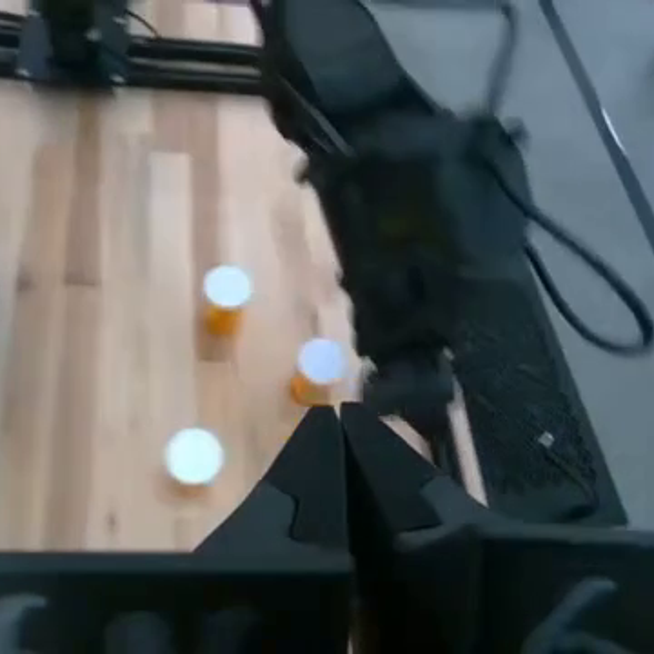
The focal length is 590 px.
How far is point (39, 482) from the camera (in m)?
0.51
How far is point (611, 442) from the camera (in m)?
1.60
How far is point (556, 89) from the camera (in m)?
2.48
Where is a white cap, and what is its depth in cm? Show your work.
Location: (195, 455)
Endpoints: (166, 456), (224, 456)
Size in the image = 224 - 166 = 58 px
Real size ≈ 4.6 cm
Depth = focal length * real size / size in the image = 590 * 4.6 / 58 = 46.8 cm
